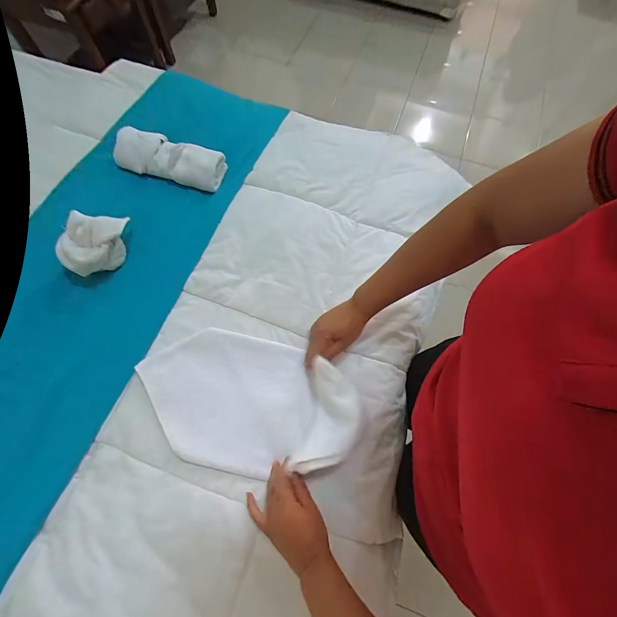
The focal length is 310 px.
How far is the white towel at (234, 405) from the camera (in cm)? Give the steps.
Opposite edges: (134, 368), (361, 425)
True span ≈ 37.3 cm
Span in the image = √((361 - 134)² + (425 - 368)²) = 234 px
Depth = focal length × true span / span in the image = 310 × 37.3 / 234 = 49.4 cm
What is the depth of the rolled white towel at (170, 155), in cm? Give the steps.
Opposite edges: (114, 144), (226, 173)
True span ≈ 24.8 cm
Span in the image = √((226 - 114)² + (173 - 144)²) = 116 px
Depth = focal length × true span / span in the image = 310 × 24.8 / 116 = 66.3 cm
